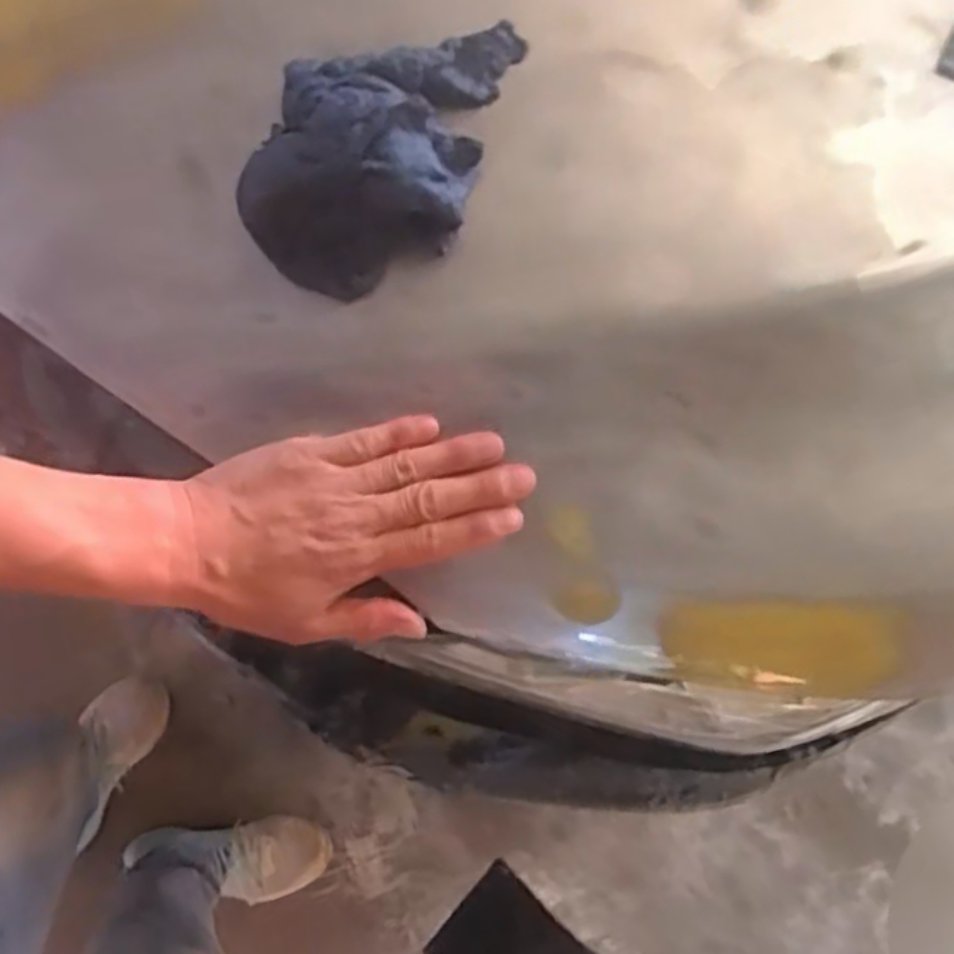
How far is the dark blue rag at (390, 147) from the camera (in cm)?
44.3
